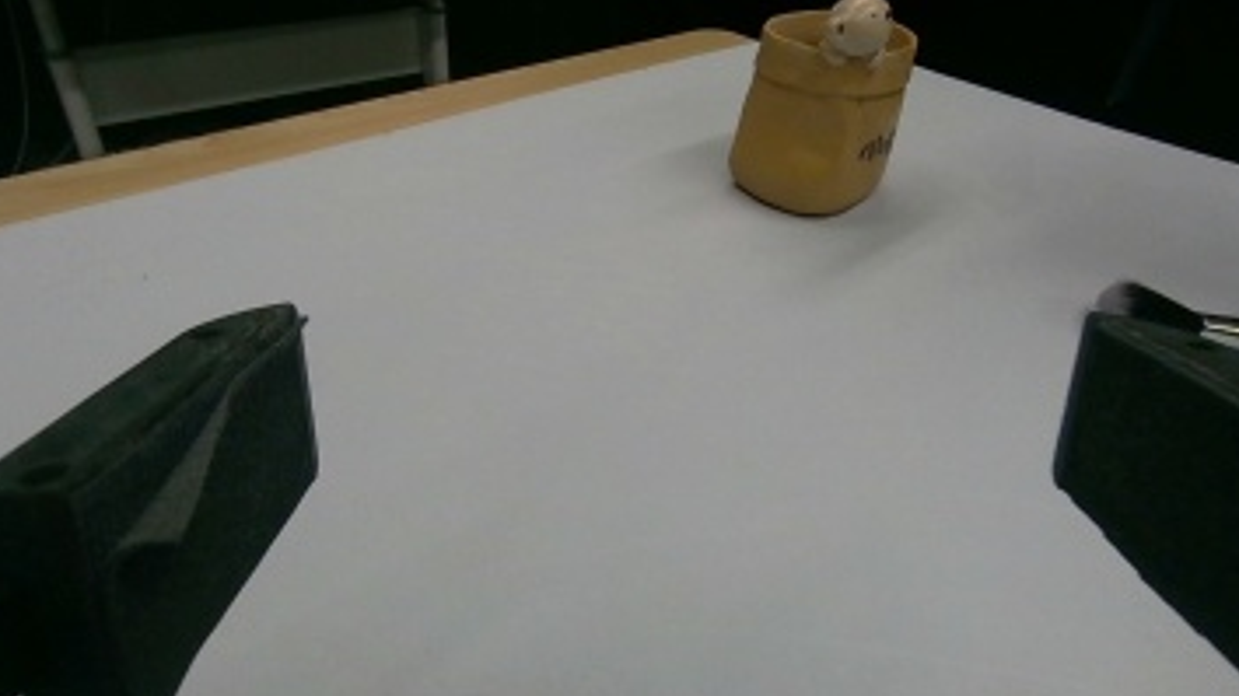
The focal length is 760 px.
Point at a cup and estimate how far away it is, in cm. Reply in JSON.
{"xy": [817, 124], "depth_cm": 34.4}
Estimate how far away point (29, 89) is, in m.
1.373
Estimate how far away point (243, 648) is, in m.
0.176
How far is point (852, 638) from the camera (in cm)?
18.8
